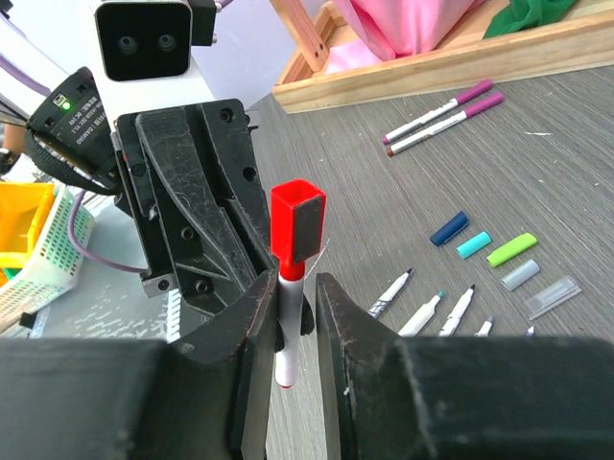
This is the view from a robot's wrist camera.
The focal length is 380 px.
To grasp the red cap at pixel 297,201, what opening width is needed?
16 millimeters.
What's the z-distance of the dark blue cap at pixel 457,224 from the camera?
367 millimeters.
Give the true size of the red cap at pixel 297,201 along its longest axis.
34 millimeters.
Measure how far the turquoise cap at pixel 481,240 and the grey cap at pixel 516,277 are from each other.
48 millimeters.
